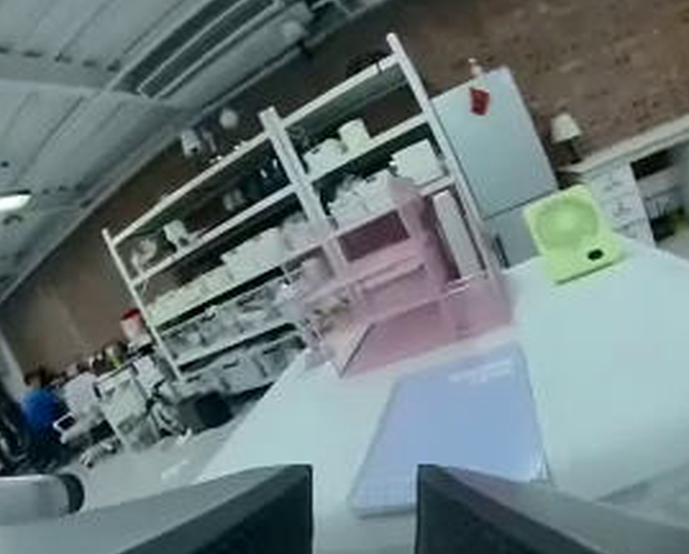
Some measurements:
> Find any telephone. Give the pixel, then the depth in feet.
not in view
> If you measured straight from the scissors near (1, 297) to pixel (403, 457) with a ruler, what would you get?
scissors not found
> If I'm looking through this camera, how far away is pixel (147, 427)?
11.2 feet
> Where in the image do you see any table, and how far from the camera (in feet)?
(674, 342), 1.1 feet
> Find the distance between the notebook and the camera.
1.3 feet
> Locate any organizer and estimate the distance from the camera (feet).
(405, 298), 2.1 feet
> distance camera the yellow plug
not in this picture
